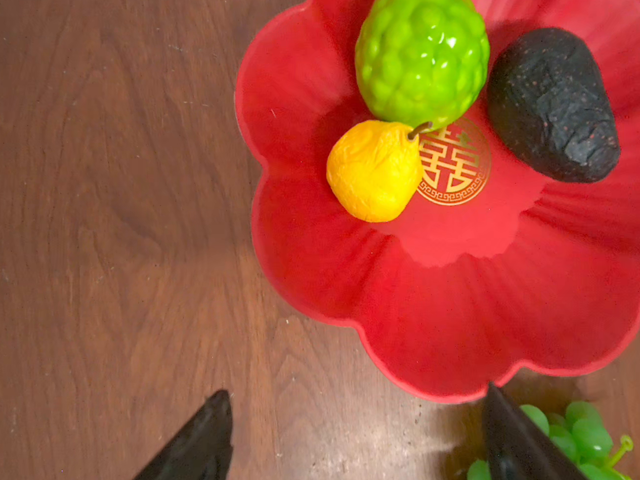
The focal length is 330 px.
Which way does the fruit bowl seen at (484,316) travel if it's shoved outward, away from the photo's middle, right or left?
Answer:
Right.
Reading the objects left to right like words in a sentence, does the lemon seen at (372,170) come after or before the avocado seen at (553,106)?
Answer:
Before.
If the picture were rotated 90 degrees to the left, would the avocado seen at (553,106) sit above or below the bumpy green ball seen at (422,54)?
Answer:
Above.
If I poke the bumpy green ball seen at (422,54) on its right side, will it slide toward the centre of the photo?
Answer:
Yes.
